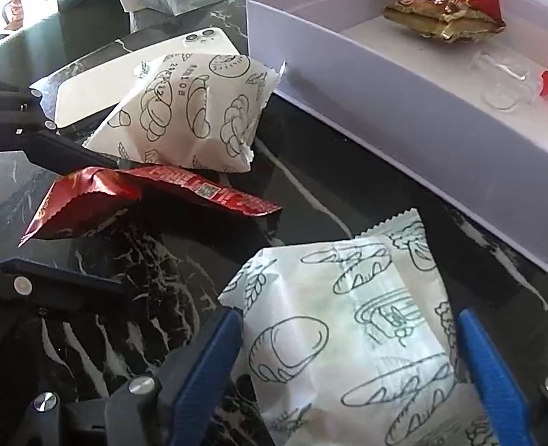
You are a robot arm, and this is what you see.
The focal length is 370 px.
Question: I want to know how far the spot at (48, 145) is from the spot at (368, 246).
a: 9.1 centimeters b: 15.8 centimeters c: 27.3 centimeters
Answer: b

Question: In this picture, how far from the camera is the spot at (194, 80)?
a: 59.1 centimeters b: 16.8 centimeters c: 31.6 centimeters
Answer: b

Question: Is the camera more than 30 centimeters away from the spot at (48, 145)?
a: No b: Yes
Answer: a

Question: Depth to the spot at (231, 107), please.
a: 10.9 centimeters b: 7.1 centimeters c: 25.8 centimeters d: 16.8 centimeters
Answer: d

Question: Camera distance of the spot at (395, 209)?
a: 26.6 centimeters b: 11.4 centimeters c: 17.4 centimeters
Answer: c

Question: Is the spot at (278, 176) or the spot at (368, 246) the nearer one?
a: the spot at (278, 176) b: the spot at (368, 246)
Answer: b

Question: From the viewpoint of this shot, is the spot at (507, 414) under 10 centimeters away?
a: No b: Yes
Answer: b

Question: Any idea how far the spot at (507, 414) is from the spot at (194, 80)?
a: 11.3 centimeters b: 29.2 centimeters c: 18.2 centimeters d: 46.8 centimeters
Answer: c

